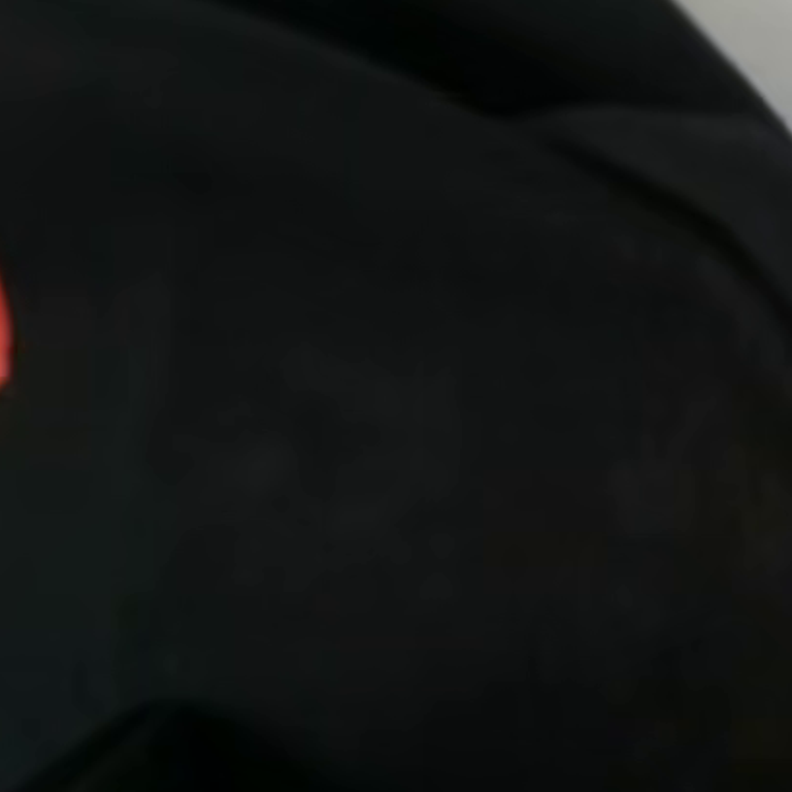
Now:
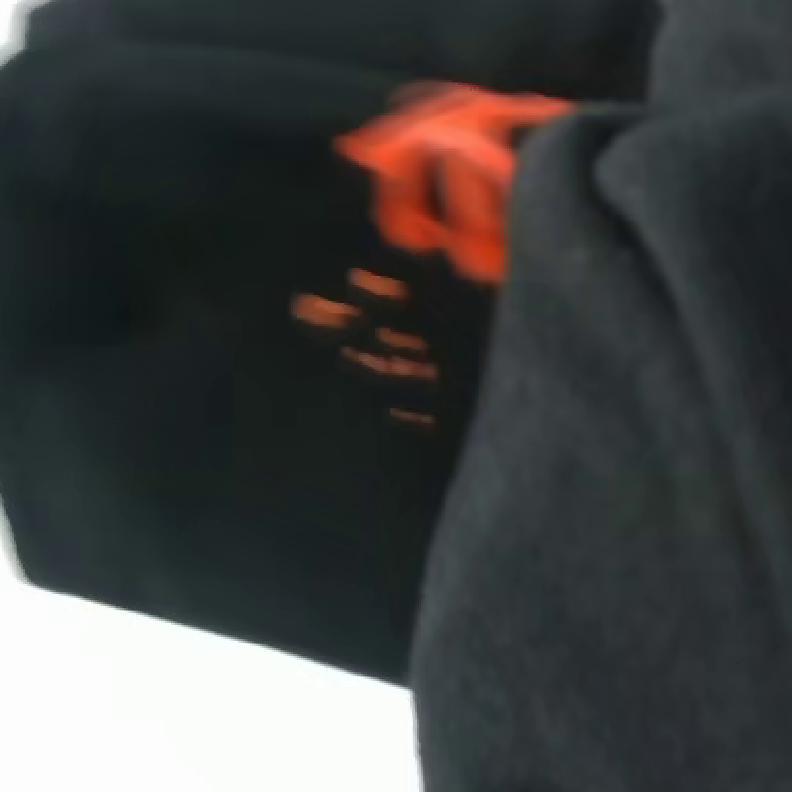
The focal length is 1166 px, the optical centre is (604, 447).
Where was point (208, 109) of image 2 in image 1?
out of view
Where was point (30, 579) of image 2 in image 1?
out of view
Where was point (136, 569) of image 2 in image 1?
out of view
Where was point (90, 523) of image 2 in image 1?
out of view
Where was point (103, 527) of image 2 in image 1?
out of view
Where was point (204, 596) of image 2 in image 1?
out of view
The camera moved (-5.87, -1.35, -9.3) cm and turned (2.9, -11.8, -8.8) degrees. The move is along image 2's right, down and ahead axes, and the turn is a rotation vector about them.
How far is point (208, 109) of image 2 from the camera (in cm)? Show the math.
Same point in image 1: out of view, so can't triangulate
Depth by eye: about 27.9 cm
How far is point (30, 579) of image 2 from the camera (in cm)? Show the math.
Same point in image 1: out of view, so can't triangulate
Depth by eye: about 32.2 cm
